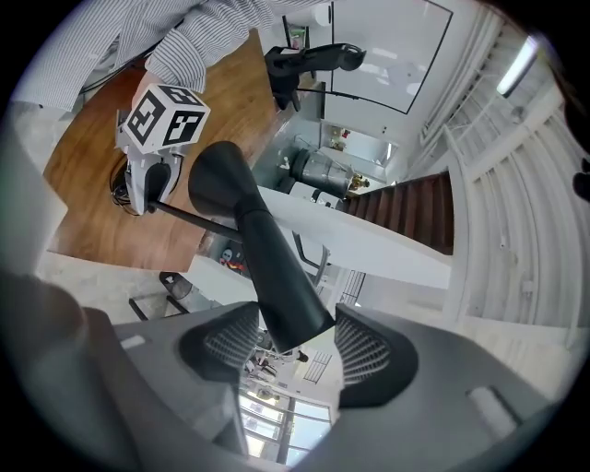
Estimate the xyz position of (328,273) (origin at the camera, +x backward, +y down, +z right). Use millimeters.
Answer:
(-6490, 1845, 1551)

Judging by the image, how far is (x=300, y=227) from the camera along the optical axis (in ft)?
5.95

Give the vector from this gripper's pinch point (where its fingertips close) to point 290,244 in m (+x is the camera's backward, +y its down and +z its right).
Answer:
(-1.343, 0.049, -0.050)

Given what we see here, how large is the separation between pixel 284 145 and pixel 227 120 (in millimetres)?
1687

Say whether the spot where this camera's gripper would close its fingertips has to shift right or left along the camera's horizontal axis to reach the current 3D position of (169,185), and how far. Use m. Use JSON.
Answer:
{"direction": "left", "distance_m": 0.231}

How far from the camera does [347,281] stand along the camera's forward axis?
6.27 metres

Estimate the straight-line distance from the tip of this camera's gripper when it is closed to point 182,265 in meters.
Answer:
0.63

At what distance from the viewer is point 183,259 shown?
1.652ft

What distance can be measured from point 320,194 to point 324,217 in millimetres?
938

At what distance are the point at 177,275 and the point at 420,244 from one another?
2422mm

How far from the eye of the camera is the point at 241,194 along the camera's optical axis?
0.474 ft

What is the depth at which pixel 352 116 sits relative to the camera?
249.4 centimetres

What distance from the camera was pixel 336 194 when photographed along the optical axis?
244.7 cm

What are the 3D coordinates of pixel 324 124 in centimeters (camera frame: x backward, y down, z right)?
(-336.1, -316.0, 79.4)

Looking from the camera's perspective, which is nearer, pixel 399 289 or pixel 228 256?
pixel 228 256

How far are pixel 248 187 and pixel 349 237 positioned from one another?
1439 mm

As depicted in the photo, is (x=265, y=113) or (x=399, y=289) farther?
(x=399, y=289)

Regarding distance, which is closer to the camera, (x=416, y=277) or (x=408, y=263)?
(x=408, y=263)

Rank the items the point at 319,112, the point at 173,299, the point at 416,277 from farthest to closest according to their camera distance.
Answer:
the point at 319,112
the point at 416,277
the point at 173,299

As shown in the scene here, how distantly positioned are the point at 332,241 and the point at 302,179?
4.182ft

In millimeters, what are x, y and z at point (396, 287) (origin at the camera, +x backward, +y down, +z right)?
(-5461, 2431, 4674)

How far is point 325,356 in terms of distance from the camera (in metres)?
5.17

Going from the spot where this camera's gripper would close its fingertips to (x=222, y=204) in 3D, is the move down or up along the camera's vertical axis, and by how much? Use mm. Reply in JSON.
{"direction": "up", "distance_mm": 88}

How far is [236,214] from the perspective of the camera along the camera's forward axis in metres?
0.14

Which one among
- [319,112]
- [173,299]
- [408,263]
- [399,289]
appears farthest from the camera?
[399,289]

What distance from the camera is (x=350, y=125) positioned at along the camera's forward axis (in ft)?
8.95

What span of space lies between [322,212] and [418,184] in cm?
206.5
